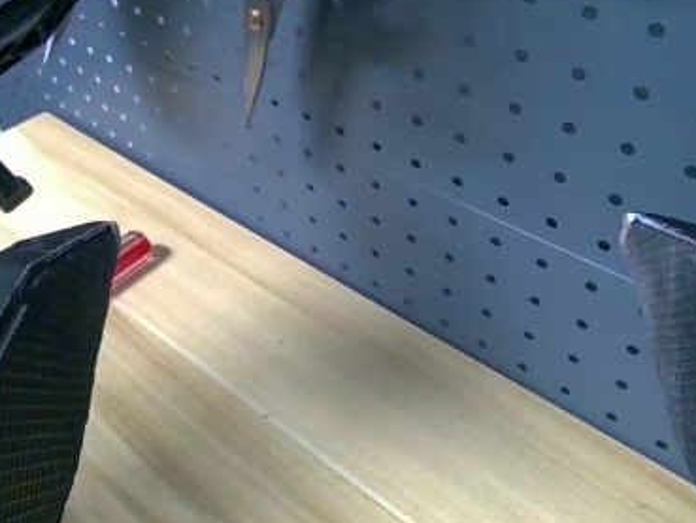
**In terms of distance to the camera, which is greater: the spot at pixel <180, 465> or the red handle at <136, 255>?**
The red handle at <136, 255>

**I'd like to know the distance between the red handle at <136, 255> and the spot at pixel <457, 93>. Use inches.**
9.6 inches

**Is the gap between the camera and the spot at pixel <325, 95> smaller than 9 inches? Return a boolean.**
False

